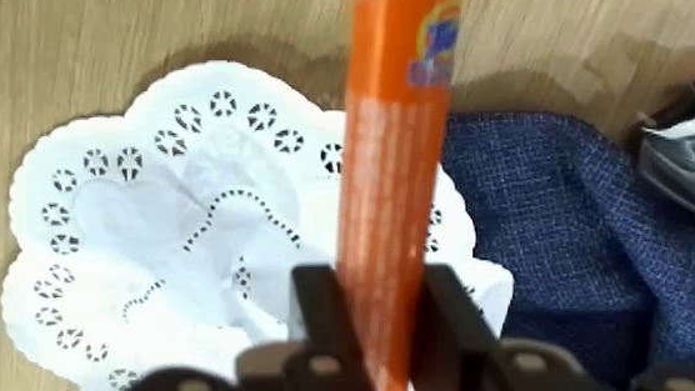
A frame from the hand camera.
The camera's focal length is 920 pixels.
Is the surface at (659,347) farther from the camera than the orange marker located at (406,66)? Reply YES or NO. YES
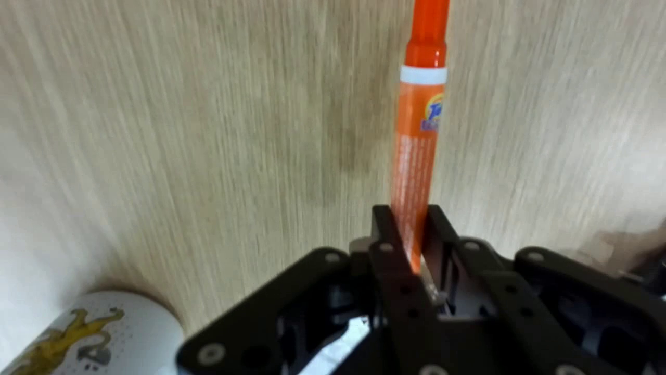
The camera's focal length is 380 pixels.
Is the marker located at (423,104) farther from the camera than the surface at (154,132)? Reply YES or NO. NO
